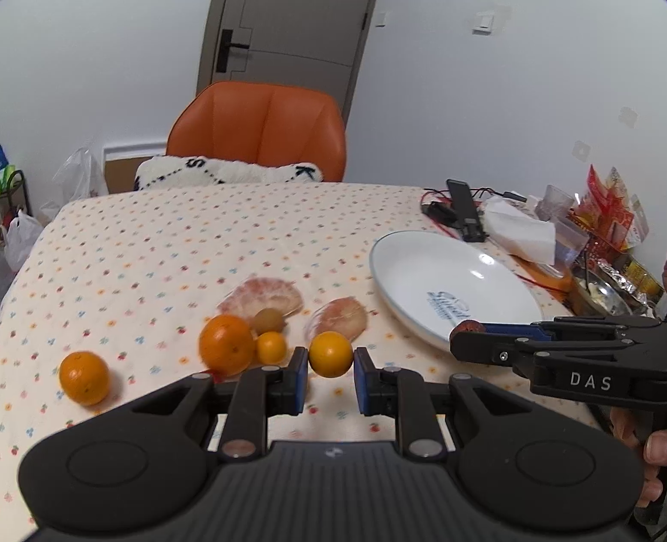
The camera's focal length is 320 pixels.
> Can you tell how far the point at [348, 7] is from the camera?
approximately 131.7 cm
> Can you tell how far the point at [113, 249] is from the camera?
approximately 30.3 cm
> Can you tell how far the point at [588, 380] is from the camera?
approximately 10.1 cm
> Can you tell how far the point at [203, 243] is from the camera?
approximately 34.6 cm
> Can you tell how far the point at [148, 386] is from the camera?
approximately 18.9 cm
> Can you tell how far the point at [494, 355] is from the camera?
approximately 16.2 cm
